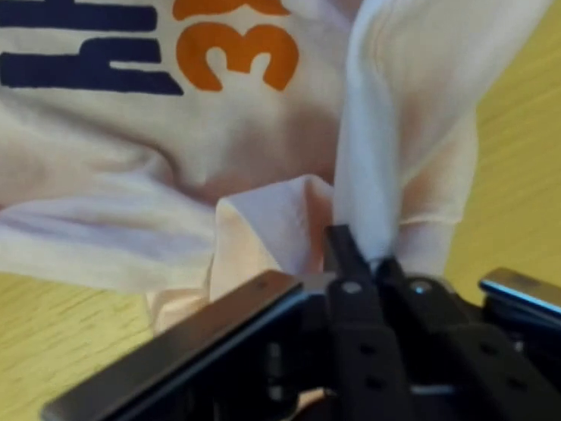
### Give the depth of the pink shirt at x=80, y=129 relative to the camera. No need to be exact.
186 millimeters.

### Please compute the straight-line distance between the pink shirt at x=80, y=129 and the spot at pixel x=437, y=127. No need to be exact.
119 millimeters.

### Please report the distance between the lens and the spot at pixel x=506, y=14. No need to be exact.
173 millimeters.

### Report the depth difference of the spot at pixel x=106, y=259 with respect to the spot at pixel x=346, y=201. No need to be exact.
26 millimeters.

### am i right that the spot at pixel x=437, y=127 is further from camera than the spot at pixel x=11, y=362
No.

